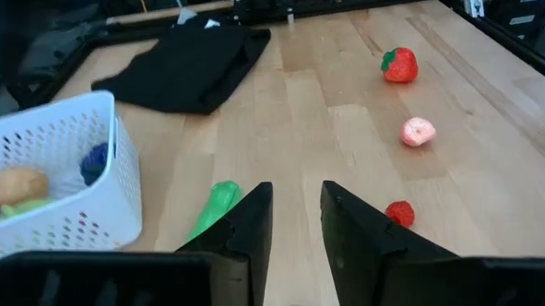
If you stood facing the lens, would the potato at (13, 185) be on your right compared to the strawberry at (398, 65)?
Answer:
yes
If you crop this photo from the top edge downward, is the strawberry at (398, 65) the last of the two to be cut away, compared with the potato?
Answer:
no
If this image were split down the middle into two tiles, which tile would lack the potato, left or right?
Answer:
right
